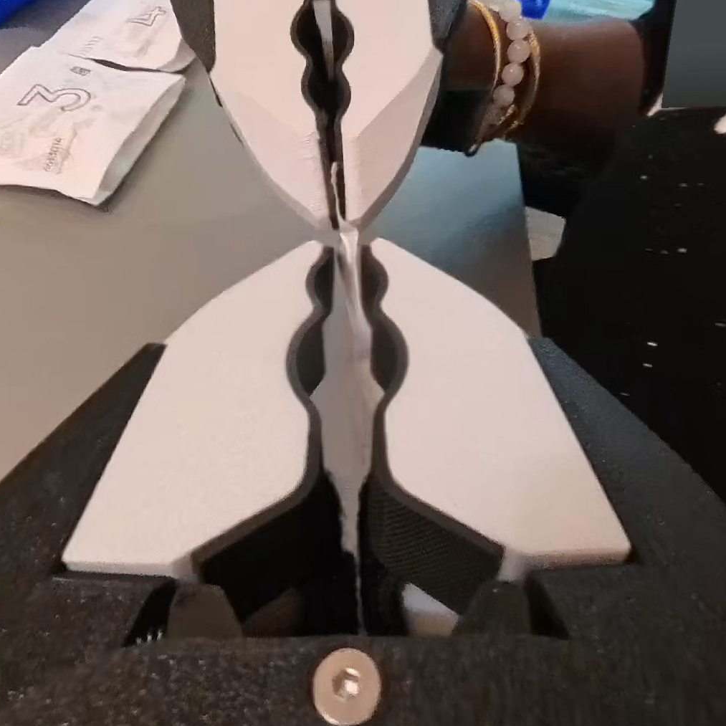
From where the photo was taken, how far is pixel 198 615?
0.203 feet

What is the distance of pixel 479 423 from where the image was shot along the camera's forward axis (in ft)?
0.271

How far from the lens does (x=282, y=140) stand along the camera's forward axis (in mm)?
130

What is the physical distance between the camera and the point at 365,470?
25.2 cm

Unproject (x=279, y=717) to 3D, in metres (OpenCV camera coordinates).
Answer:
(-0.007, 0.029, 0.053)

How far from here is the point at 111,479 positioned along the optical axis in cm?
7.5

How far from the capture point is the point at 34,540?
2.71 inches

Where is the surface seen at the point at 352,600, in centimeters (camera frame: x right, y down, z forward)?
(-0.4, 8.3, 22.4)

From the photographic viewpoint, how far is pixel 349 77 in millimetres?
137

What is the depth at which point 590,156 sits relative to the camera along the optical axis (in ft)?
1.186

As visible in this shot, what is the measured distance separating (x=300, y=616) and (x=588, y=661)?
17.8cm

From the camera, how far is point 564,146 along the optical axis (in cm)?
34.7

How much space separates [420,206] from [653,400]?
0.603 ft

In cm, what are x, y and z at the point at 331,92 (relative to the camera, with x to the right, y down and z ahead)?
(-1.0, -8.8, 17.4)
